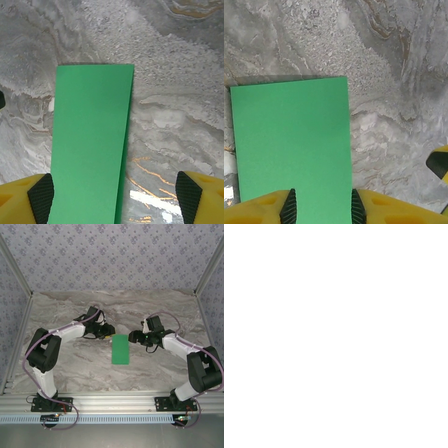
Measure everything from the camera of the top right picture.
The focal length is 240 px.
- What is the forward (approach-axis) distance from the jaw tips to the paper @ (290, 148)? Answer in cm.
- That'd be 6.5 cm.
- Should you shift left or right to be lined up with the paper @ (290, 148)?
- Left, that's it.
